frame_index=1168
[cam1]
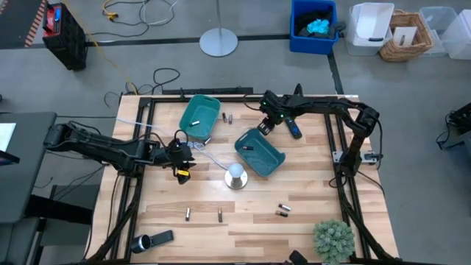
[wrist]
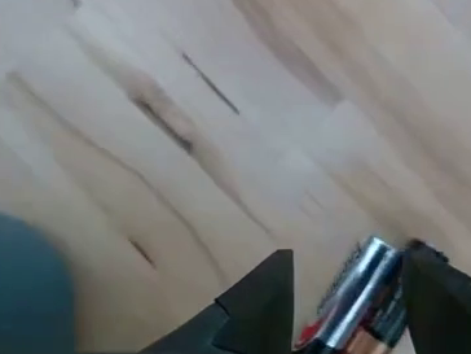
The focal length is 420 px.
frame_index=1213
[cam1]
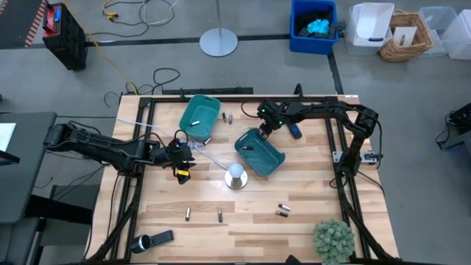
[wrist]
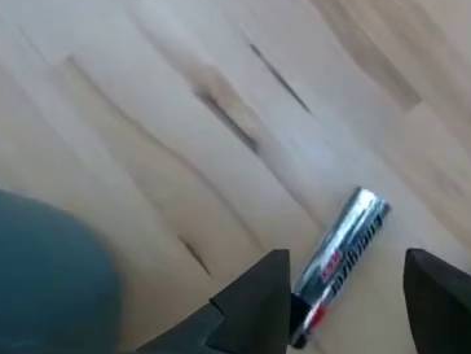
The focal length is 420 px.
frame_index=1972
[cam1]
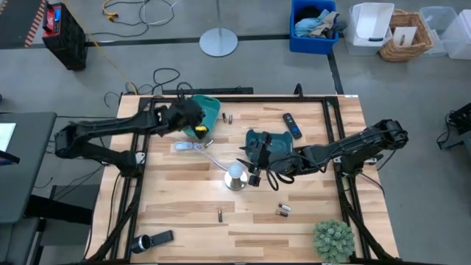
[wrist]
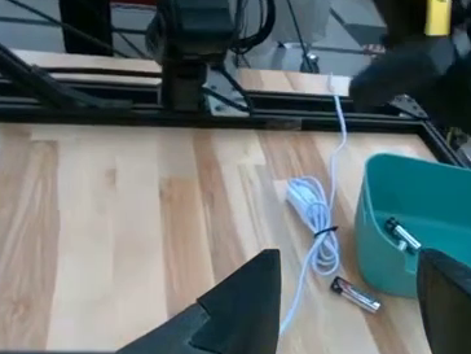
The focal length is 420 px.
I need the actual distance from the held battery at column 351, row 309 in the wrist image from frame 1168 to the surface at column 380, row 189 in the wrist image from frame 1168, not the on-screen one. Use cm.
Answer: About 4.0 centimetres
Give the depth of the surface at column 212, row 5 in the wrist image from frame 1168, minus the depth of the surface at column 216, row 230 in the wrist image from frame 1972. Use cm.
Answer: -29.3 centimetres
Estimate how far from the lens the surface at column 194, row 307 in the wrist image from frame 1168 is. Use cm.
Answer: About 14.3 centimetres
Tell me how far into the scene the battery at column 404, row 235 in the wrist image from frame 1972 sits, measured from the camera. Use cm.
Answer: About 44.3 centimetres
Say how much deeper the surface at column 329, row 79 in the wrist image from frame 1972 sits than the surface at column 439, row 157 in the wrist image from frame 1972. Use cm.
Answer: About 14.2 centimetres
